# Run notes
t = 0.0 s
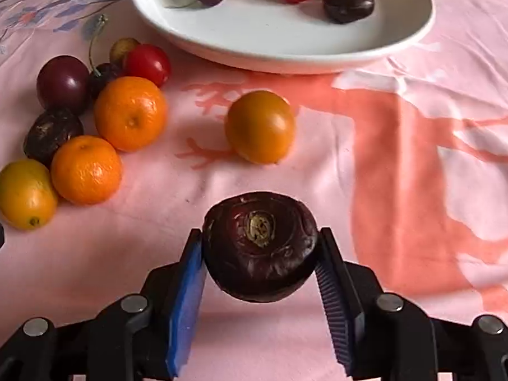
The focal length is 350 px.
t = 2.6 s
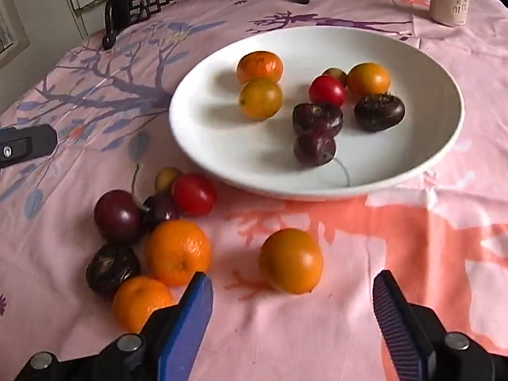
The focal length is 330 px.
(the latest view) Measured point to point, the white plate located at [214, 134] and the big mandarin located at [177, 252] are 0.129 m apart.
